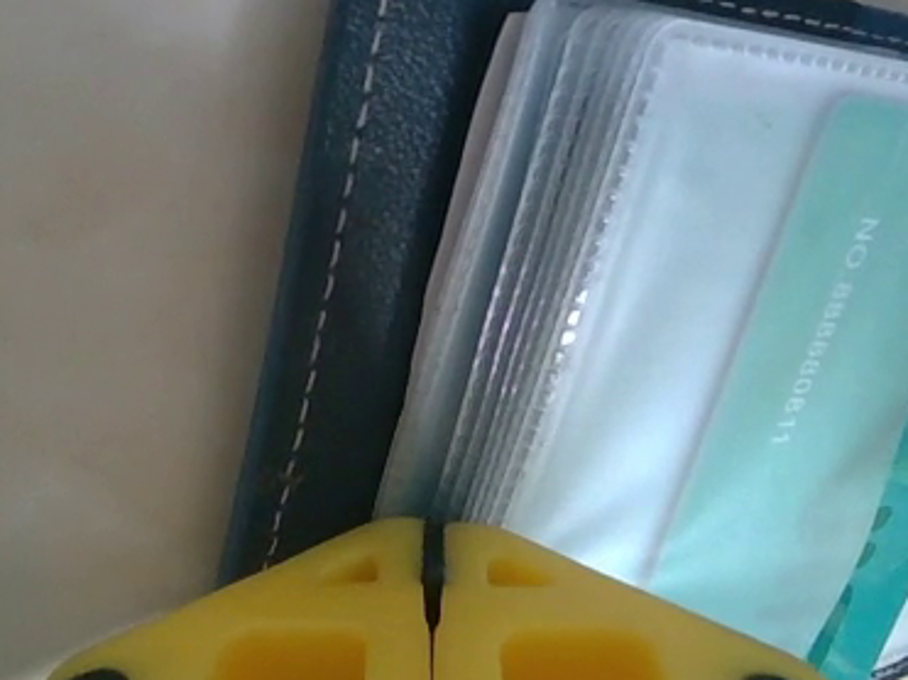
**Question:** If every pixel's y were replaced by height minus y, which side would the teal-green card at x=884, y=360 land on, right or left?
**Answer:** right

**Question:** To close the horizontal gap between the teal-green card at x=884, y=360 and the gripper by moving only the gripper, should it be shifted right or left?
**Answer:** right

